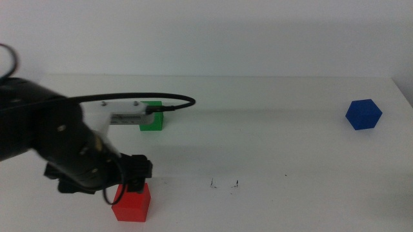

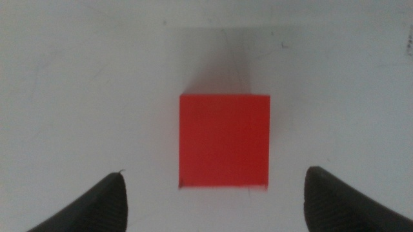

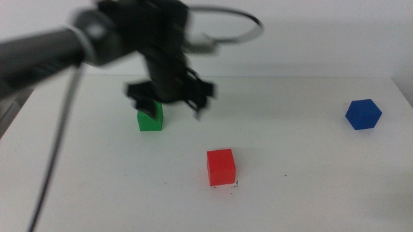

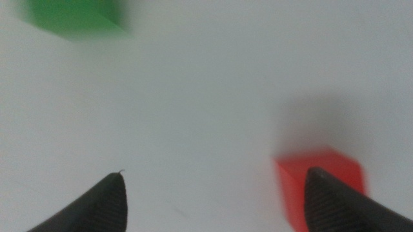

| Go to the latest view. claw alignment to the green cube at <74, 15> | 9.9cm left; 6.0cm up |
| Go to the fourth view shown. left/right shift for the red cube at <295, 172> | 6.2cm right |
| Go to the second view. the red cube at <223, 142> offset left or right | 0.4cm right |
